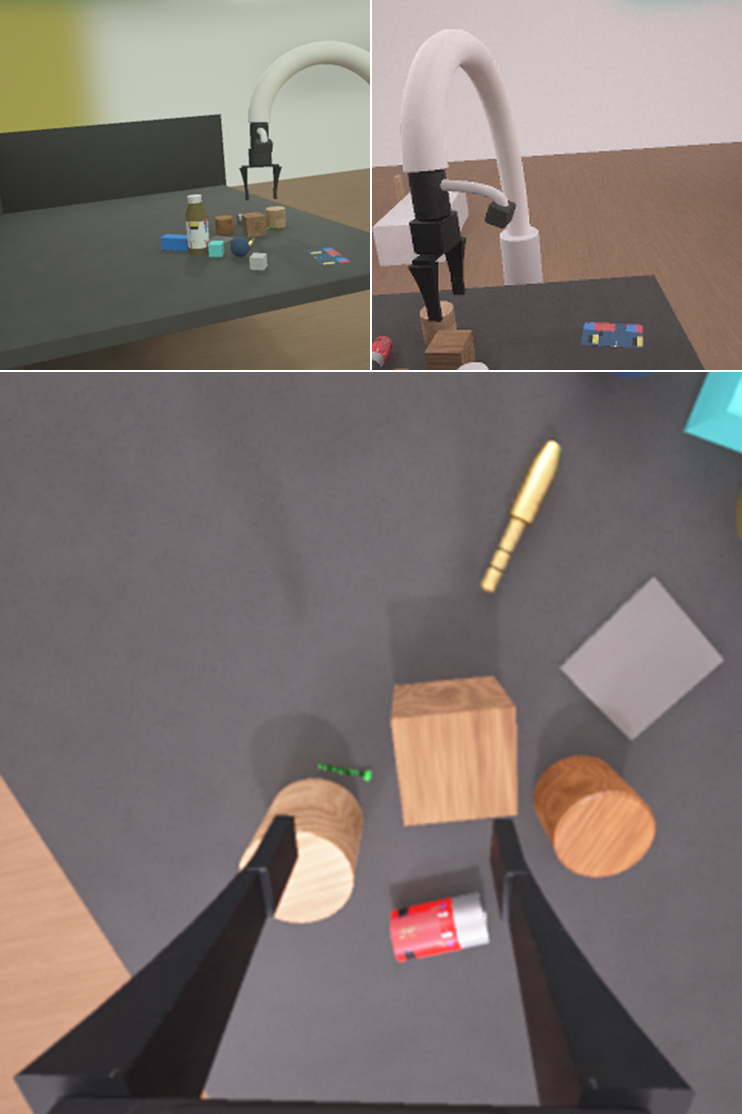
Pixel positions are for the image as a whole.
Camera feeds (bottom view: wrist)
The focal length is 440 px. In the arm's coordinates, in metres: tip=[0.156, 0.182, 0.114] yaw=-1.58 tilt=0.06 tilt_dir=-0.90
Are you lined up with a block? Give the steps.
Block: at (456, 749)
Going straight down, the gripper lands at: (399, 740)
Offset right in the image ≈ 0.023 m
Offset up in the image ≈ 0.015 m (measured parallel to the ground, though from here the point appears below the landing spot)
Image right, in the arm's axes = (cos(yaw), sin(yaw)) = (cos(-1.58), sin(-1.58)) = (-0.009, -1.000)
Image up, in the arm's axes = (-sin(yaw), cos(yaw)) = (1.000, -0.009)
Move = offset right × image right + offset up × image up = 0.023 × (-0.009, -1.000) + 0.015 × (1.000, -0.009) = (0.015, -0.023) m
New position = tip + move = (0.156, 0.182) + (0.015, -0.023) = (0.171, 0.159) m
Length of the move = √(0.015² + (-0.023)²) = 0.027 m
Lined up (within 0.02 m)? 0.027 ≥ 0.02, so no
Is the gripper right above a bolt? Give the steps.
Bolt: at (344, 771)
Going straight down, the gripper lands at: (399, 740)
Offset right in the image ≈ -0.027 m
Offset up in the image ≈ -0.015 m
Image right, in the arm's axes = (cos(yaw), sin(yaw)) = (cos(-1.58), sin(-1.58)) = (-0.009, -1.000)
Image up, in the arm's axes = (-sin(yaw), cos(yaw)) = (1.000, -0.009)
Move = offset right × image right + offset up × image up = -0.027 × (-0.009, -1.000) + (-0.015) × (1.000, -0.009) = (-0.015, 0.027) m
New position = tip + move = (0.156, 0.182) + (-0.015, 0.027) = (0.141, 0.209) m
Length of the move = √((-0.015)² + 0.027²) = 0.031 m
Lined up (within 0.02 m)? 0.031 ≥ 0.02, so no
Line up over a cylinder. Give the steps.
Cylinder: at (320, 847)
Going straight down, the gripper lands at: (399, 740)
Offset right in the image ≈ -0.032 m
Offset up in the image ≈ -0.029 m
Image right, in the arm's axes = (cos(yaw), sin(yaw)) = (cos(-1.58), sin(-1.58)) = (-0.009, -1.000)
Image up, in the arm's axes = (-sin(yaw), cos(yaw)) = (1.000, -0.009)
Move = offset right × image right + offset up × image up = -0.032 × (-0.009, -1.000) + (-0.029) × (1.000, -0.009) = (-0.029, 0.032) m
New position = tip + move = (0.156, 0.182) + (-0.029, 0.032) = (0.127, 0.214) m
Length of the move = √((-0.029)² + 0.032²) = 0.043 m
Already lined up (within 0.02 m)? 0.043 ≥ 0.02, so no
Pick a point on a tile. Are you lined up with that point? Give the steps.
Tile: at (640, 659)
Going straight down, the gripper lands at: (399, 740)
Offset right in the image ≈ 0.112 m
Offset up in the image ≈ 0.041 m
Image right, in the arm's axes = (cos(yaw), sin(yaw)) = (cos(-1.58), sin(-1.58)) = (-0.009, -1.000)
Image up, in the arm's axes = (-sin(yaw), cos(yaw)) = (1.000, -0.009)
Move = offset right × image right + offset up × image up = 0.112 × (-0.009, -1.000) + 0.041 × (1.000, -0.009) = (0.040, -0.112) m
New position = tip + move = (0.156, 0.182) + (0.040, -0.112) = (0.196, 0.070) m
Length of the move = √(0.040² + (-0.112)²) = 0.119 m
Lined up (within 0.02 m)? 0.119 ≥ 0.02, so no
